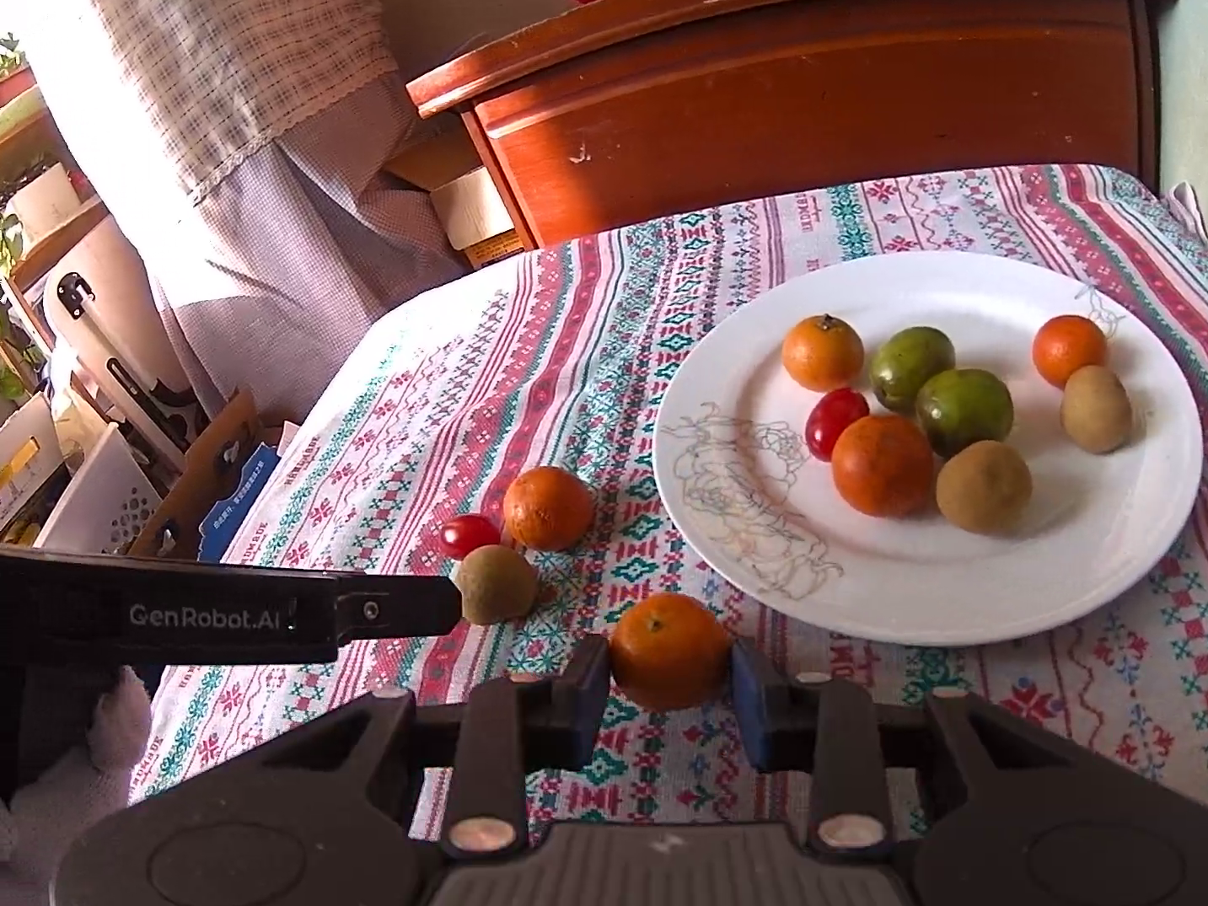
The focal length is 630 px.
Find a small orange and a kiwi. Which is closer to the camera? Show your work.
Small orange: pixel (669, 651), depth ≈ 13.4 cm
Kiwi: pixel (498, 582), depth ≈ 20.2 cm
Compare the depths: 13.4 < 20.2
Closer: small orange
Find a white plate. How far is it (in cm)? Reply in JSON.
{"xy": [1096, 576], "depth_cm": 13.8}
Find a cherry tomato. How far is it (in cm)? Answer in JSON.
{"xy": [469, 534], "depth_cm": 22.9}
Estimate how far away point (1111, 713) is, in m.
0.124
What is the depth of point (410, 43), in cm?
61.6
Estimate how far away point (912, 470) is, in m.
0.170
